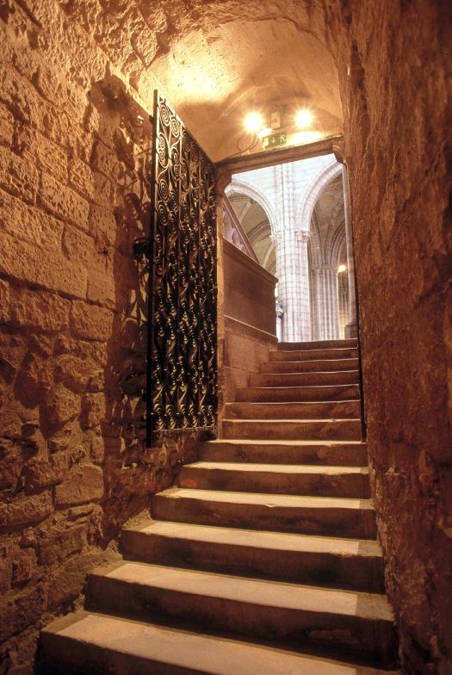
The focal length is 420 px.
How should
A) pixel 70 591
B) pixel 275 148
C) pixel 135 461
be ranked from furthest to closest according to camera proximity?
pixel 275 148 > pixel 135 461 > pixel 70 591

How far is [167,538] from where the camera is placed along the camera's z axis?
233cm

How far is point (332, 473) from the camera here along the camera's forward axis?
102 inches

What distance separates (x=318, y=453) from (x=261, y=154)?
2744 millimetres

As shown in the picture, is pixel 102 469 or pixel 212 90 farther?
pixel 212 90

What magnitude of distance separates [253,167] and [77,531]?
3.39m

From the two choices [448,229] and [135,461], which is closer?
[448,229]

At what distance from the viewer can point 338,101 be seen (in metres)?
3.57

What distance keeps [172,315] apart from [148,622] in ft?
5.88

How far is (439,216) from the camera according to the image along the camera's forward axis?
957 mm

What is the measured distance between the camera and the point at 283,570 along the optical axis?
2047 mm

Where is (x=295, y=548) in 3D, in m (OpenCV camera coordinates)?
(0.34, 1.04, 2.07)

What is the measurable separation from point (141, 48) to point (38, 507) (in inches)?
113

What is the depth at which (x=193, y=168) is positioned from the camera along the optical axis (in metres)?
3.41

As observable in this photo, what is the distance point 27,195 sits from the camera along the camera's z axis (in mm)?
1947

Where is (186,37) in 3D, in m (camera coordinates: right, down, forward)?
(-0.28, -2.15, 3.01)

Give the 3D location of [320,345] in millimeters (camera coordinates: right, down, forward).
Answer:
(1273, 110, 5637)

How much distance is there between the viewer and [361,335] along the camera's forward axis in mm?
2730

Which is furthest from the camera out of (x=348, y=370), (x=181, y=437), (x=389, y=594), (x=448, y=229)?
(x=348, y=370)

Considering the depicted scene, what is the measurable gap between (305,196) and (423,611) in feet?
38.6

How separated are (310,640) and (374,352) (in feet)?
4.01

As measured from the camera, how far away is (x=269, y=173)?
1241cm
